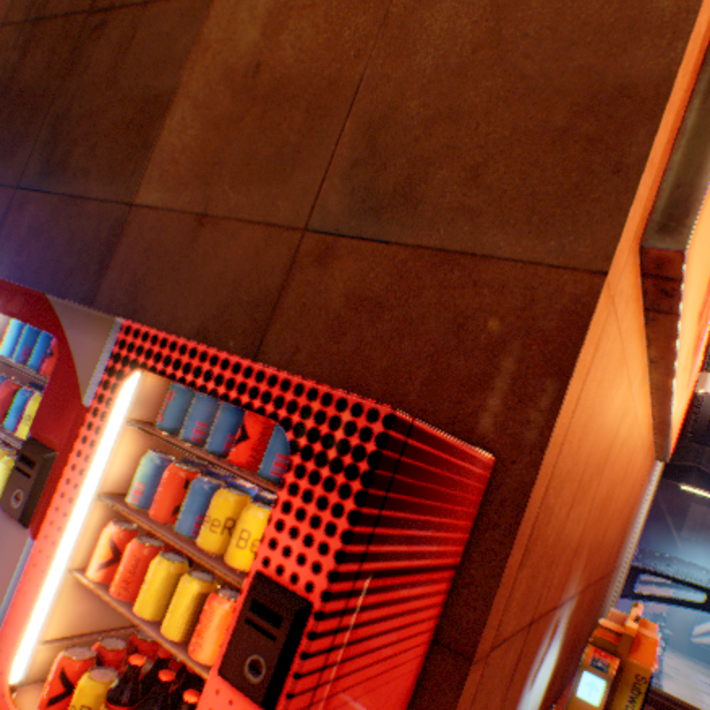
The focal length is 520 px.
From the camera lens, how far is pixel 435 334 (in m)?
2.18

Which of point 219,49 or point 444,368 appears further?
point 219,49

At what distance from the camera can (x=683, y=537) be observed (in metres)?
40.3

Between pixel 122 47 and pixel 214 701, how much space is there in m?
4.54

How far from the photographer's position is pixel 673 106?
6.85 feet

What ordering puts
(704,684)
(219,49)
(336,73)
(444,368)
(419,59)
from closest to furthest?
(444,368)
(419,59)
(336,73)
(219,49)
(704,684)

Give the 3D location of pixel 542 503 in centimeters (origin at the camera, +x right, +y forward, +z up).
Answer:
(76, 196, -60)

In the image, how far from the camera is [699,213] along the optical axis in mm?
2118

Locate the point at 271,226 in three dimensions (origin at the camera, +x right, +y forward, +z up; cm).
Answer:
(-42, 291, 66)

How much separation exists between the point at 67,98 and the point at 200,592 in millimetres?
4363

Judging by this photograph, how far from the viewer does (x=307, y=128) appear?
9.80ft

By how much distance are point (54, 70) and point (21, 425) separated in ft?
12.3

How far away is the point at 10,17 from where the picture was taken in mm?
5585

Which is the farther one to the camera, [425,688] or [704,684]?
[704,684]

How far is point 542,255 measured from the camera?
2045 millimetres

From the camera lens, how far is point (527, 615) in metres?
2.32

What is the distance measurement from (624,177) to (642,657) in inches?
138

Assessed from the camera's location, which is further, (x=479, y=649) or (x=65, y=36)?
(x=65, y=36)

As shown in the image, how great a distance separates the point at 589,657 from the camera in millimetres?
3500

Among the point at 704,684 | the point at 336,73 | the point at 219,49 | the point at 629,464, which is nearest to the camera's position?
the point at 336,73

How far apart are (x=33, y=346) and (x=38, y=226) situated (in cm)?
218

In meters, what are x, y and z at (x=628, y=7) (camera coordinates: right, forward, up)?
(1.12, 2.20, 1.40)

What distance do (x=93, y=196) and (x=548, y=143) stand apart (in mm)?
3106
